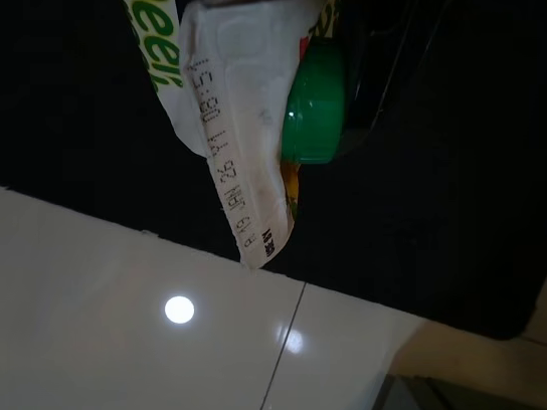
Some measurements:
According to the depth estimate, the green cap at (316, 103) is 3.0 inches from the camera.
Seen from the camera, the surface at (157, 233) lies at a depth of 26.0 inches.
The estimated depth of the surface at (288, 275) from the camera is 27.6 inches.
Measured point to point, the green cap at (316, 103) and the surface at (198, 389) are 29.1 inches apart.
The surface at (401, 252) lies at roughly 28.5 inches from the camera.
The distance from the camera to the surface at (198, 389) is 28.0 inches.
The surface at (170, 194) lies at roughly 25.6 inches from the camera.
